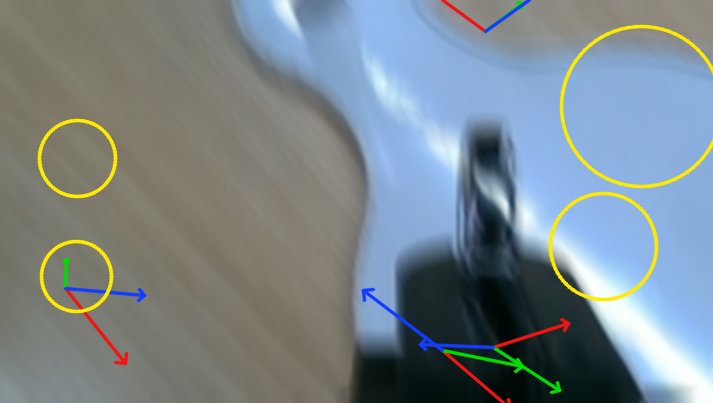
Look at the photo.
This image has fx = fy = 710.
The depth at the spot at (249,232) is 24.6 cm.
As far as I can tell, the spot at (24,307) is 25.0 cm from the camera.
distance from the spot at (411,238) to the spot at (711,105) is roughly 10.7 cm
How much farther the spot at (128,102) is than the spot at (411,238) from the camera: 3.7 cm.
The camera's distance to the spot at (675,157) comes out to 22.3 cm.
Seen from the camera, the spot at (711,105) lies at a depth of 22.5 cm.
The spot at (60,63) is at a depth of 27.0 cm.
